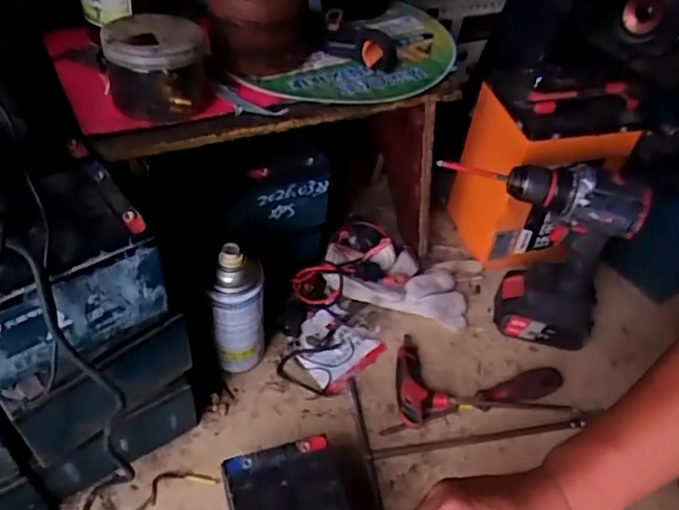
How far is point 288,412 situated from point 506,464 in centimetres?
25.2

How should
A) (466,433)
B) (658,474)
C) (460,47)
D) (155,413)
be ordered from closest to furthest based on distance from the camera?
(658,474)
(155,413)
(466,433)
(460,47)

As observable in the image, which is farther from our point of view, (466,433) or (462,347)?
(462,347)

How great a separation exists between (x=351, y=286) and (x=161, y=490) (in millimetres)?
333

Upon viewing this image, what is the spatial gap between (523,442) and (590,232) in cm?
24.8

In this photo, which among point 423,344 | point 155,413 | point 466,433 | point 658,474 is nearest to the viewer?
point 658,474

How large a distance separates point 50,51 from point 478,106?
514 millimetres

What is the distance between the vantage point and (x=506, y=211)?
758 millimetres

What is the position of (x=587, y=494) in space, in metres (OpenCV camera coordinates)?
(0.170, 0.164, 0.407)

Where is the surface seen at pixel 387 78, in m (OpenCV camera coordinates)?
(0.051, -0.186, 0.623)

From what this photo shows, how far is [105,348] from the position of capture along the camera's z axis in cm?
47.4

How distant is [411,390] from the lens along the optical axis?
671 mm

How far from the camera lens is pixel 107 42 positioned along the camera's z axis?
1.593 feet

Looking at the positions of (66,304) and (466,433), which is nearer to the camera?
(66,304)

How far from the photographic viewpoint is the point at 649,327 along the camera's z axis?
791 millimetres

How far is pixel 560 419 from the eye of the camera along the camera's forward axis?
2.274 feet

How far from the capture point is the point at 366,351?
73.6 cm

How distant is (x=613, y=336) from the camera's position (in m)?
0.781

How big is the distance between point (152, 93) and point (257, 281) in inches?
8.07

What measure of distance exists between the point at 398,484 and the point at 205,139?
0.404 m

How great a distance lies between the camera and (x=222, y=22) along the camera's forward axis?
551mm

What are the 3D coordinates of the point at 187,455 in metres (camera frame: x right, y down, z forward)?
(-0.160, 0.212, 0.624)
